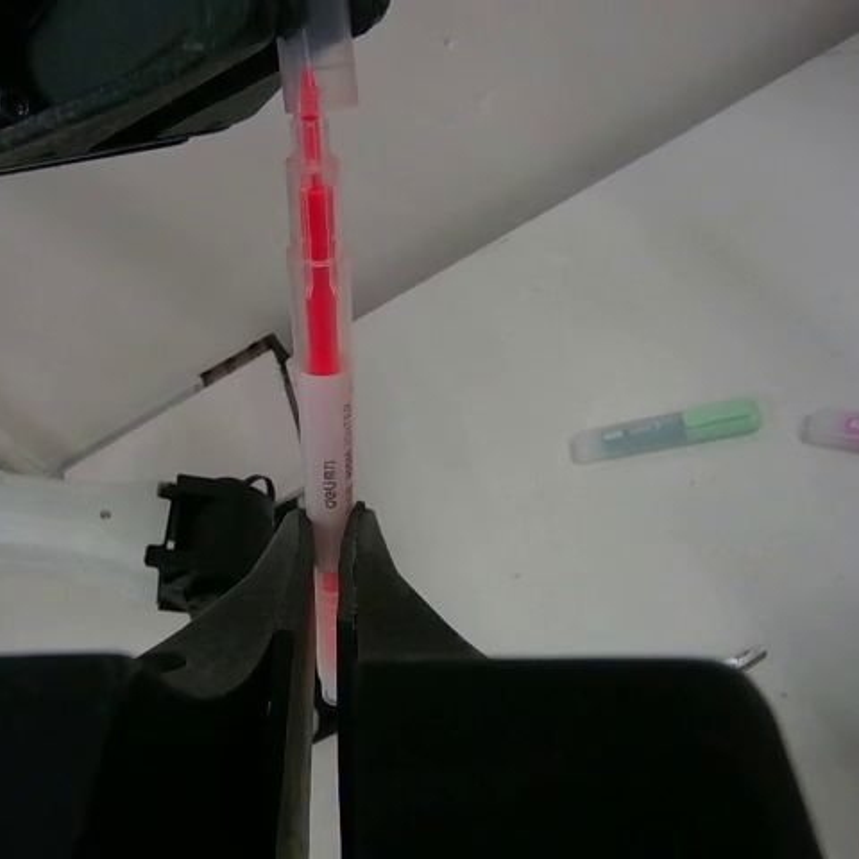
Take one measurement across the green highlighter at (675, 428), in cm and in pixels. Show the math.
True size ≈ 12.1 cm
Opposite edges: (572, 448), (760, 412)
Size in pixels = √((760 - 572)² + (448 - 412)²) = 191 px
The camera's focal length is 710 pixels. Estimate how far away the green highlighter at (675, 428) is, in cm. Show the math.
Distance from the camera = focal length · true size / size in pixels = 710 · 12.1 / 191 = 45.0 cm
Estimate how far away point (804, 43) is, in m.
0.656
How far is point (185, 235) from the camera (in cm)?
65.2
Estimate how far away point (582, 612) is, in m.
0.440
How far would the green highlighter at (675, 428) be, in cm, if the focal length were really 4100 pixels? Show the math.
Distance from the camera = focal length · true size / size in pixels = 4100 · 12.1 / 191 = 259.7 cm
